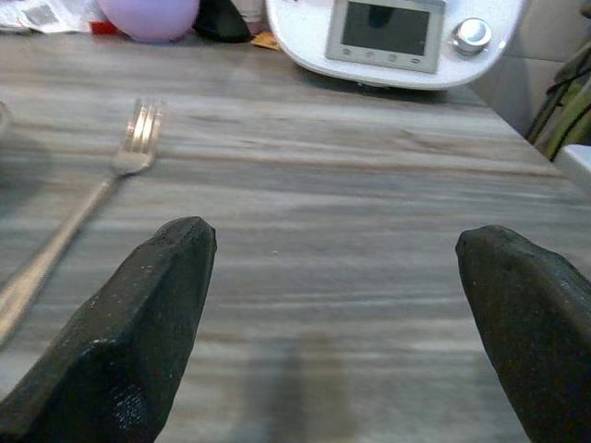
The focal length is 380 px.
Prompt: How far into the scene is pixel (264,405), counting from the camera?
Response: 4.8 in

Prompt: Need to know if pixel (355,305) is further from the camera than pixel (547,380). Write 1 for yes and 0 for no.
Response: 1

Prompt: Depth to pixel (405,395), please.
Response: 5.1 in

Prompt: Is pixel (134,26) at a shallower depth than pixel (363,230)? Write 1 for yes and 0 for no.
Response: 0

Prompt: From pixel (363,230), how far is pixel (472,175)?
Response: 4.9 in

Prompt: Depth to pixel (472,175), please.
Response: 11.0 in

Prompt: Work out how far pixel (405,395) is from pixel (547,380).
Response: 2.8 in

